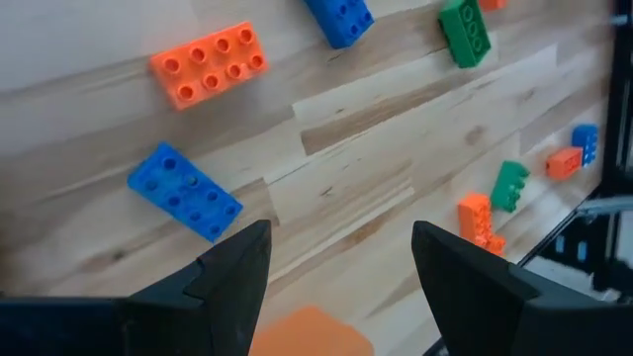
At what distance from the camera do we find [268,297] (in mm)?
276

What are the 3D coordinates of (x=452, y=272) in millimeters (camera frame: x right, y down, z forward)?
(34, 24, 82)

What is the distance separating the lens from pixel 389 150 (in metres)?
0.314

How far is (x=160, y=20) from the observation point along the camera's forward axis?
19.2 cm

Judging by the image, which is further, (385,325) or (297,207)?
(385,325)

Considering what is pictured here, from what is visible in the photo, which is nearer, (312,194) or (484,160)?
(312,194)

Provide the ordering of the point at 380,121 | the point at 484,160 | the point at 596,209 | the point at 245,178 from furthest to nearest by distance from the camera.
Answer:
the point at 596,209 > the point at 484,160 > the point at 380,121 > the point at 245,178

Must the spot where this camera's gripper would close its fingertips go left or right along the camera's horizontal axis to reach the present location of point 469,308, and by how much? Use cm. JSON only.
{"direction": "right", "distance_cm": 2.6}

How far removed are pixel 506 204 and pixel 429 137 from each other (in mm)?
168

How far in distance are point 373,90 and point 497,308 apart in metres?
0.248

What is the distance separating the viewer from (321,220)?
28.8cm

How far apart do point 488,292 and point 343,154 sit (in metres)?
0.223

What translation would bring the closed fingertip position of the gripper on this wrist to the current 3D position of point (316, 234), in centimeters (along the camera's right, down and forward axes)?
(-1.2, 3.0, 17.9)

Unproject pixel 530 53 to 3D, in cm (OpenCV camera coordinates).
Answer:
(27.6, -16.6, 41.3)

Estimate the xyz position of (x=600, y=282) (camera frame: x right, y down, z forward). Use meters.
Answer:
(0.656, 0.236, 0.737)

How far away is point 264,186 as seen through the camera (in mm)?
252

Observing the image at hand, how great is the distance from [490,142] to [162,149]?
1.239ft

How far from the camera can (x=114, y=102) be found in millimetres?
189

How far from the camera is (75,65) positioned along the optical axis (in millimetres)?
176

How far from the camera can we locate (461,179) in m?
0.387

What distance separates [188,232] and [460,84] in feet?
1.021

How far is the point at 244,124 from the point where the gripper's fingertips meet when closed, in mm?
151

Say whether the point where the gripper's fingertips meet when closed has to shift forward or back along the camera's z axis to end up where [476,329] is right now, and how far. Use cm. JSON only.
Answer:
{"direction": "back", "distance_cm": 3.7}

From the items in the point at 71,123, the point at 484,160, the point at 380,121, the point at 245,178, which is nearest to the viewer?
the point at 71,123

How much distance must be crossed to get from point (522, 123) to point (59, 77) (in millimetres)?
498

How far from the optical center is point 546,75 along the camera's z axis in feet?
1.465

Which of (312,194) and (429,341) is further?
(429,341)
